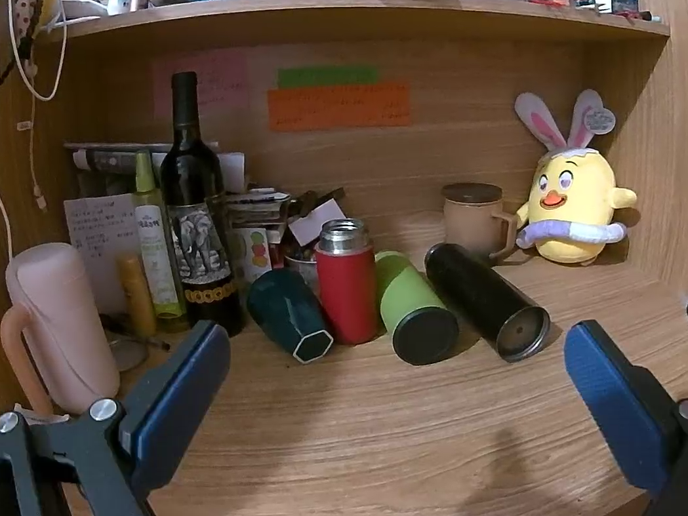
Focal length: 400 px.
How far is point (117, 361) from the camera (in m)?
0.348
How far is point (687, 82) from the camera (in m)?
0.414
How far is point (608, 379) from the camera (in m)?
0.081
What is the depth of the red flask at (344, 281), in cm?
40.7
